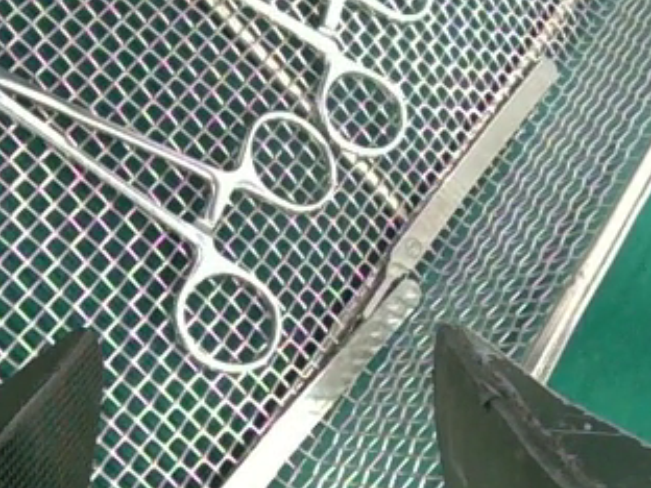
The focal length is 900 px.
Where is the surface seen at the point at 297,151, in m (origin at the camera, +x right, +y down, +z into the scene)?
(-0.009, -0.027, 0.261)

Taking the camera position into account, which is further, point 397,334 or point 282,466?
point 397,334

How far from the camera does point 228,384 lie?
9.42 inches

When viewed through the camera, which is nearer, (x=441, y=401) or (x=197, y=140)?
(x=441, y=401)

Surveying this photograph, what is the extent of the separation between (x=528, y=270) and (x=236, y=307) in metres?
0.08

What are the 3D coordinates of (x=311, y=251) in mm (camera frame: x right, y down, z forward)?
(-4, 2, 258)

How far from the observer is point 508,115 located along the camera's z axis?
308 mm

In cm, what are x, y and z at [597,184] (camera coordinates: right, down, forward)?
(7.6, -1.7, 25.9)

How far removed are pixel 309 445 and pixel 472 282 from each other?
6.5 centimetres

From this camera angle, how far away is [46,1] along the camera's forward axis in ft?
0.75

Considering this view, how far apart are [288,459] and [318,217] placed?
68mm

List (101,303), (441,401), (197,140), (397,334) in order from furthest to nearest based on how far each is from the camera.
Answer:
(397,334), (197,140), (101,303), (441,401)

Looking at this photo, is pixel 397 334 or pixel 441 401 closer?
pixel 441 401

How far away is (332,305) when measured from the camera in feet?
0.86

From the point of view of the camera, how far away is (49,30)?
22.9cm

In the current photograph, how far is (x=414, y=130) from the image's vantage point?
28.6 centimetres

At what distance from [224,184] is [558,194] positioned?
9.8 centimetres

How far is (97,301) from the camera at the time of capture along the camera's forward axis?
8.72 inches

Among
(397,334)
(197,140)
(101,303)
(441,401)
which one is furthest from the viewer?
(397,334)

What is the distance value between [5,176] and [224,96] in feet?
0.22

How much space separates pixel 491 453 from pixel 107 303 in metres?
0.14

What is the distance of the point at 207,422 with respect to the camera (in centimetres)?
23.2

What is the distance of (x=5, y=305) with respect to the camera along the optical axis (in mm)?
211
